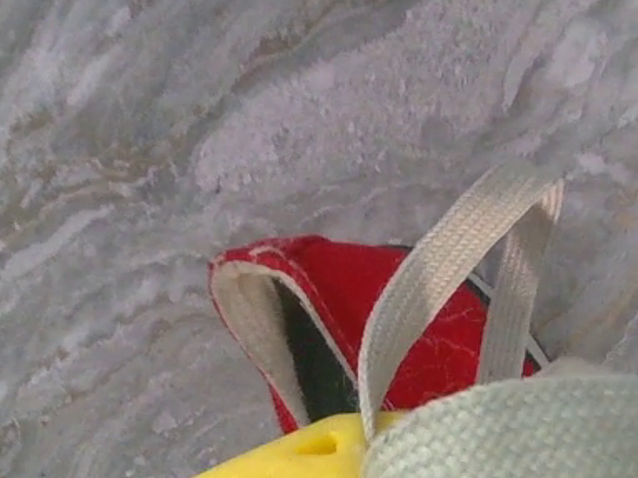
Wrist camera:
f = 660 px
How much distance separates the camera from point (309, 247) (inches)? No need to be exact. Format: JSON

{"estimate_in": 6}

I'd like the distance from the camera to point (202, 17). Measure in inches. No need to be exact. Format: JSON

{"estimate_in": 12}

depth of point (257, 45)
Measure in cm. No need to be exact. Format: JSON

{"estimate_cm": 27}

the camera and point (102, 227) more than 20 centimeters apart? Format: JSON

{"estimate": true}

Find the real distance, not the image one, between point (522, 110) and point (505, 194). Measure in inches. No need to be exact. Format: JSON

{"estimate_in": 4}

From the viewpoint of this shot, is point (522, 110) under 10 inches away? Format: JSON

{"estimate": true}

